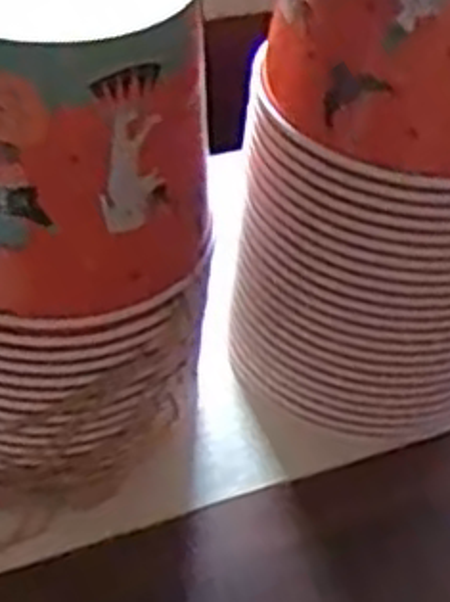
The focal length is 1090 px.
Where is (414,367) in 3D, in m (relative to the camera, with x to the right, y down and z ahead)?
(0.103, 0.036, 0.590)

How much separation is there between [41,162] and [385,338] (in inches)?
8.96

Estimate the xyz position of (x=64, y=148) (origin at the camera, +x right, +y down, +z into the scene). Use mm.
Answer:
(-64, -61, 430)

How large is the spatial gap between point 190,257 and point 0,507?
16.3 centimetres

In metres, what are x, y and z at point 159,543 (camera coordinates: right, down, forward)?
(-0.032, 0.120, 0.542)

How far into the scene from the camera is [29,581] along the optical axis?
1.720 feet

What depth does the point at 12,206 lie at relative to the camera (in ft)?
1.475

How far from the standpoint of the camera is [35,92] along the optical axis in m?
0.418

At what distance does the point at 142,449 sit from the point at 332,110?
199mm

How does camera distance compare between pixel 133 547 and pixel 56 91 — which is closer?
pixel 56 91

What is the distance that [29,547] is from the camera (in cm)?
53.4

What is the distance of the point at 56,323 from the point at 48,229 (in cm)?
5.2

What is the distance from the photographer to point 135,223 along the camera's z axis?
1.531ft

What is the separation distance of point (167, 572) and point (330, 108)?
0.771 ft

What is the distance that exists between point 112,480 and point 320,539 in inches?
4.36

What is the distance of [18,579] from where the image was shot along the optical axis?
20.61 inches

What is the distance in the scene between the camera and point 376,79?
1.552 feet

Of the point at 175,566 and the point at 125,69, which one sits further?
the point at 175,566

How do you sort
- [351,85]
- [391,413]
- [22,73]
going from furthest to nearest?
[391,413]
[351,85]
[22,73]

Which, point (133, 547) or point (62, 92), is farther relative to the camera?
point (133, 547)

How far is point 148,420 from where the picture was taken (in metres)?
0.554

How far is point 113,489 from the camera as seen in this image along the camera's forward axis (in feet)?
1.825

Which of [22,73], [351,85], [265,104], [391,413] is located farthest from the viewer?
[391,413]
